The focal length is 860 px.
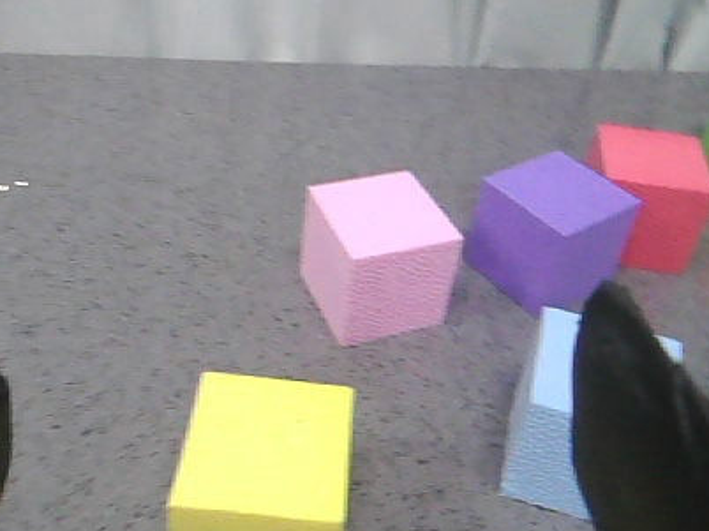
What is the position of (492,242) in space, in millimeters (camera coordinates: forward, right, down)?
(484, 77, -13)

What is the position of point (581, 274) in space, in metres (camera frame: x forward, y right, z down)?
(0.476, 0.122, 0.004)

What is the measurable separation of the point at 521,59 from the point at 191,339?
41.1 centimetres

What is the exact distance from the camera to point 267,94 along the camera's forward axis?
644mm

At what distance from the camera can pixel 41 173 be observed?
537mm

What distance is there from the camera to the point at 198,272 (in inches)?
18.86

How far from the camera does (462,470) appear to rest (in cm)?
39.8

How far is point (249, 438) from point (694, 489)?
25.1 cm

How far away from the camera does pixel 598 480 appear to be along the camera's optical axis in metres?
0.10

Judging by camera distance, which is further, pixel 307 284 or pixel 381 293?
pixel 307 284

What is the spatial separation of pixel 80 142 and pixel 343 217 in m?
0.23

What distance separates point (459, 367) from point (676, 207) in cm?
15.8

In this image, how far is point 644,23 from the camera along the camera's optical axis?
0.71 metres

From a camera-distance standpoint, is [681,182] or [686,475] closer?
[686,475]

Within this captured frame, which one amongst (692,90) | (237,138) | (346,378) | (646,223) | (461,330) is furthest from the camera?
(692,90)

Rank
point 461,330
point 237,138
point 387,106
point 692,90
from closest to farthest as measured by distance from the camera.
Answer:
point 461,330 → point 237,138 → point 387,106 → point 692,90

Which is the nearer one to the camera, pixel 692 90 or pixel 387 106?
pixel 387 106

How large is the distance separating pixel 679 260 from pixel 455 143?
6.83 inches

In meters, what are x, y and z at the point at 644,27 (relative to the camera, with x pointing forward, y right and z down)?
(0.712, 0.237, -0.195)

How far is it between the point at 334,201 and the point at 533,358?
12.7 cm

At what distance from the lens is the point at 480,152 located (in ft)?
1.99

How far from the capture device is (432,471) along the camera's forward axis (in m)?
0.40

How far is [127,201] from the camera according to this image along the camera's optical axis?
1.714ft
